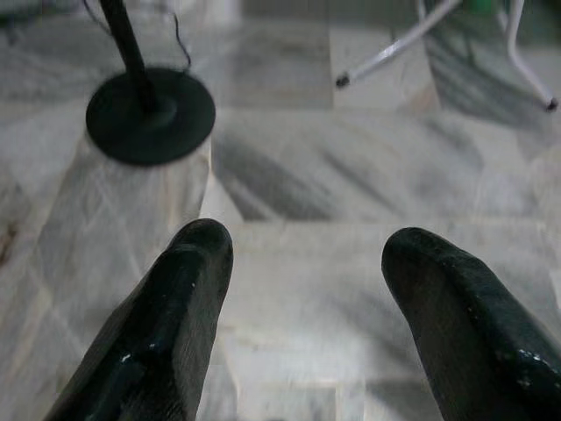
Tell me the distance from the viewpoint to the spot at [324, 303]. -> About 0.705 m.
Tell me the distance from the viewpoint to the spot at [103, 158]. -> About 0.818 m.
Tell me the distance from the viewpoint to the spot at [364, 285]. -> About 0.728 m.
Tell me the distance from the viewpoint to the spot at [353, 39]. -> About 1.051 m.
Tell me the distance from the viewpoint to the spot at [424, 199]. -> About 0.832 m.
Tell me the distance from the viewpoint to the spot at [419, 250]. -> About 0.082 m.
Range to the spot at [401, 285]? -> About 0.092 m.
